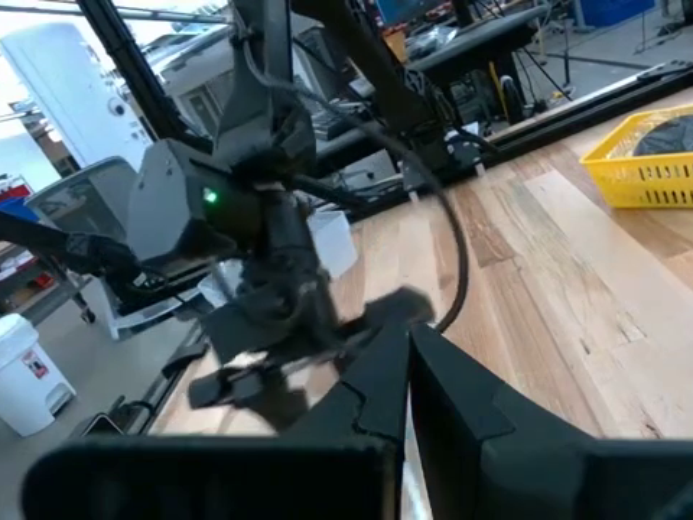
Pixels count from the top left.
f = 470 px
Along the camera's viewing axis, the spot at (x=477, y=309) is 0.405m out.
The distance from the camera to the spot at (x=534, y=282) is 0.402m.
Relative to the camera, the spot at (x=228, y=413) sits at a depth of 0.437m.
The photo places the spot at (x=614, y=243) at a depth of 0.398m.
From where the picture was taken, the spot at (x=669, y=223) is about 0.386m away.
